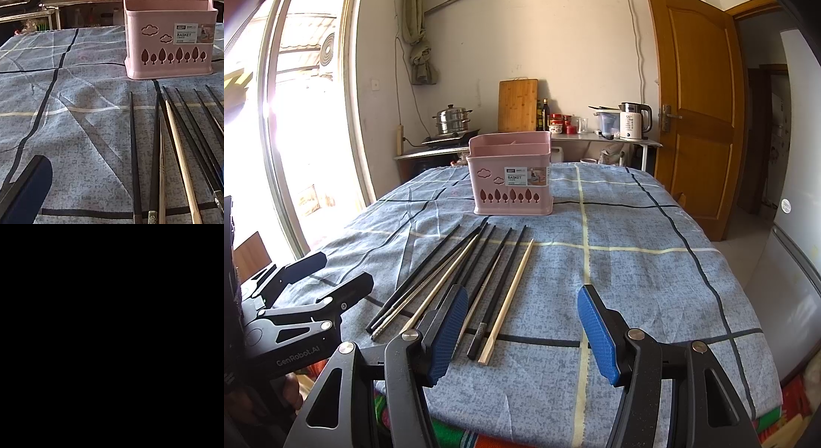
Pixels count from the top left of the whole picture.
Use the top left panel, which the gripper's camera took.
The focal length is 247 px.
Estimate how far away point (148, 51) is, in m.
0.383
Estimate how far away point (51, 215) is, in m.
0.167
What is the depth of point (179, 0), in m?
0.394
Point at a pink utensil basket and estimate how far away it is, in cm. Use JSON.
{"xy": [168, 34], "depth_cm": 37.3}
